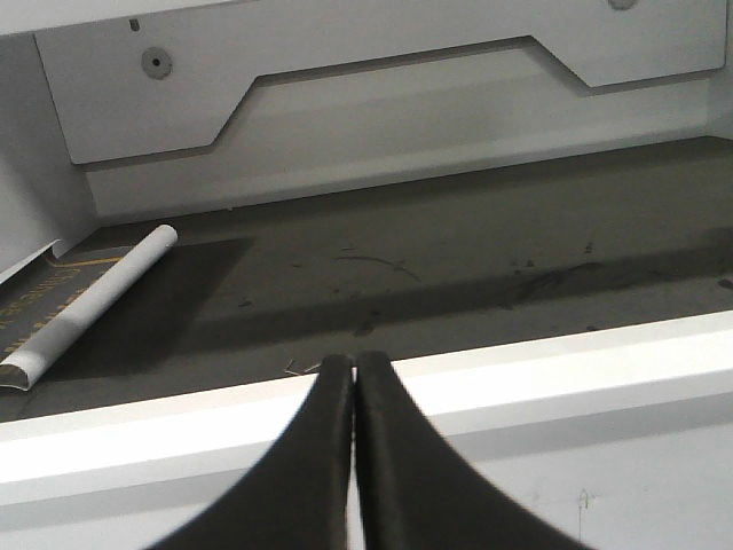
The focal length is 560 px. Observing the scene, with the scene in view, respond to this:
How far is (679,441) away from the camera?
0.400 metres

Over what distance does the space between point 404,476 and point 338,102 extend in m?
1.021

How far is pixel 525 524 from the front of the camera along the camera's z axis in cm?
6.1

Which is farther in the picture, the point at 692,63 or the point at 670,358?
the point at 692,63

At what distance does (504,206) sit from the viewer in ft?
2.788

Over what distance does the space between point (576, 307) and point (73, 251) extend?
80.1 centimetres

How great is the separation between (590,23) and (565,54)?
0.212 feet

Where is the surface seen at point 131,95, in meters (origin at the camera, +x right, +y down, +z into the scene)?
(-0.399, -0.274, 1.006)

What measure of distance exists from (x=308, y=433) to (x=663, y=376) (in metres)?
0.364

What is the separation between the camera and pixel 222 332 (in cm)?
56.2

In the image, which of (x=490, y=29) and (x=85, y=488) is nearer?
(x=85, y=488)

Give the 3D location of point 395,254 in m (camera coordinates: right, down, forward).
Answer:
(0.052, 0.007, 0.715)

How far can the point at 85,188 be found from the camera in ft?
3.487

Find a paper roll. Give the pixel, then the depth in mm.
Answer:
[101, 296], 633 mm

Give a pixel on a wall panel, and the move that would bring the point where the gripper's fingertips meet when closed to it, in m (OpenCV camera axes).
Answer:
[345, 80], offset (-0.018, -0.340, 0.912)

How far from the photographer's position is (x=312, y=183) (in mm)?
1102

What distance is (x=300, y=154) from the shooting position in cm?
107.9

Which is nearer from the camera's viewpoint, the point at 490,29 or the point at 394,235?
the point at 394,235

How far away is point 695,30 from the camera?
102.5 cm
